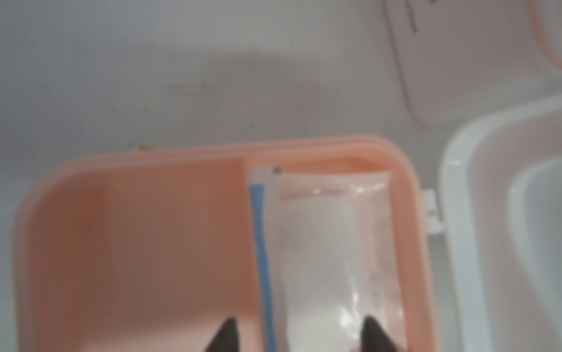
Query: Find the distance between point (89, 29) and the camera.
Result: It's 9.0 inches away.
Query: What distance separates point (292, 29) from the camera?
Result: 10.5 inches.
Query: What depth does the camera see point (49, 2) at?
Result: Roughly 8.8 inches.
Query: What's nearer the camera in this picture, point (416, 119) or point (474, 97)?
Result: Should be point (474, 97).
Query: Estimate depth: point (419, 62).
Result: The camera is 9.9 inches from point (419, 62).
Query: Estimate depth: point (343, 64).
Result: Approximately 10.9 inches.
